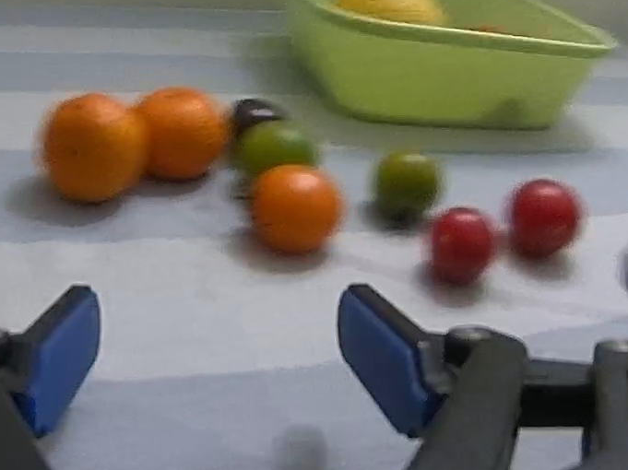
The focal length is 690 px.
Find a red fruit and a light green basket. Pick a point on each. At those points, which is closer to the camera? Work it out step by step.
Red fruit: at (461, 238), depth ≈ 21.3 cm
Light green basket: at (379, 71), depth ≈ 31.3 cm
Comparison: 21.3 < 31.3
Answer: red fruit
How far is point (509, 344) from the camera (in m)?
0.102
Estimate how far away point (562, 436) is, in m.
0.165
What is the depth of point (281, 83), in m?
0.371
